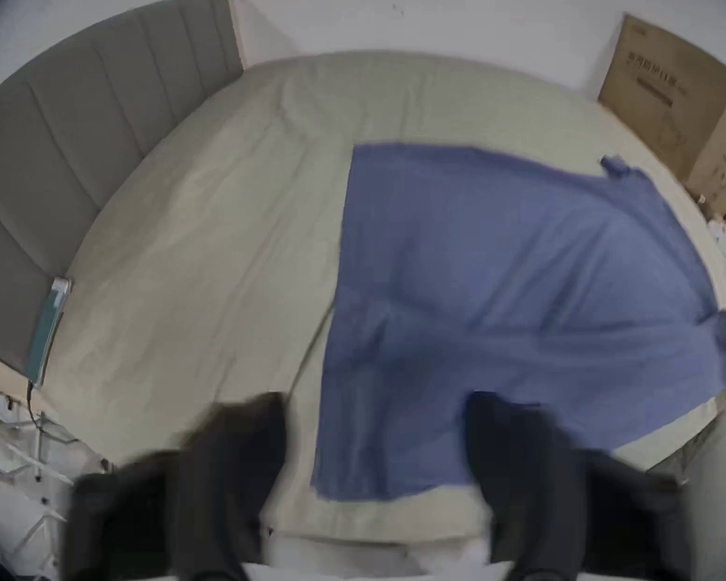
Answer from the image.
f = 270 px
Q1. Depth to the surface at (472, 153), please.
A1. 32.6 centimetres

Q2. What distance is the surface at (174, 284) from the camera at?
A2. 23.6 centimetres

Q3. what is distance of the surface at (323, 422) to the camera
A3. 17.4 centimetres

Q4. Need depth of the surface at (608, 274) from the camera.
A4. 22.2 centimetres

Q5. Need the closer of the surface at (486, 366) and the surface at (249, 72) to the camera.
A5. the surface at (486, 366)

